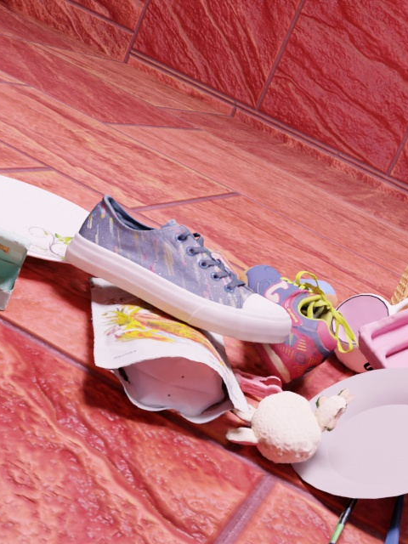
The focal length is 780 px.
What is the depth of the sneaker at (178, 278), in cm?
75.2
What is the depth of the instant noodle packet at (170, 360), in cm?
73.5
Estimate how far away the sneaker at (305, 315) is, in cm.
88.3
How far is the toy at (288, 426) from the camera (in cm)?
66.3
